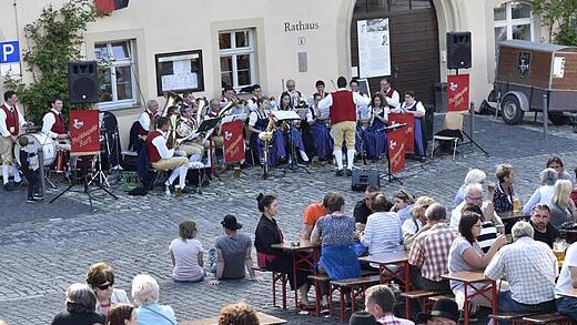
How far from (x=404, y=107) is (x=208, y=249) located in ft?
25.2

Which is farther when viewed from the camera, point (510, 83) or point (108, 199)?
point (510, 83)

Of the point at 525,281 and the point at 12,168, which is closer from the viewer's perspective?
the point at 525,281

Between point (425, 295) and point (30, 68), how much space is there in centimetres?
1329

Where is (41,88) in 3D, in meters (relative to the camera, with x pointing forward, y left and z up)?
(26.58, 4.24, 1.28)

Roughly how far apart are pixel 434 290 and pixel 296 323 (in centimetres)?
180

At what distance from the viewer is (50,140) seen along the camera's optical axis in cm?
2520

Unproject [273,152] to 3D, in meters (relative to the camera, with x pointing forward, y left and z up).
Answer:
(26.80, 0.26, 0.17)

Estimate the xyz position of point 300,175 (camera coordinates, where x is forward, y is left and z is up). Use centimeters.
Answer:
(2646, -20, -23)

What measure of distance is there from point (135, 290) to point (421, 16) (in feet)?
69.0

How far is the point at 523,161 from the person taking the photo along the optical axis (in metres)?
27.4

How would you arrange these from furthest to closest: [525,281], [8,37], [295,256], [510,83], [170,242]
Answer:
1. [510,83]
2. [8,37]
3. [170,242]
4. [295,256]
5. [525,281]

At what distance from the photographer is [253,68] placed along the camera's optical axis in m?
29.8

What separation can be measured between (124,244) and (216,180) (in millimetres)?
4784

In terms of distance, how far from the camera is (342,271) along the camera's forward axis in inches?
639

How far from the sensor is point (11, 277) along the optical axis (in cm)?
1948

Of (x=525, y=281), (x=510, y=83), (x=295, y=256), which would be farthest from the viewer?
(x=510, y=83)

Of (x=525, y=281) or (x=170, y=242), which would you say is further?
(x=170, y=242)

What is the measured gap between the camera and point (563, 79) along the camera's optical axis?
3082cm

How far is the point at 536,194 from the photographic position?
18213 millimetres

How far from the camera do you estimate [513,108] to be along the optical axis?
103 ft

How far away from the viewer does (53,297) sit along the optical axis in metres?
18.3

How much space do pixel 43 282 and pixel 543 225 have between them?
6480 mm
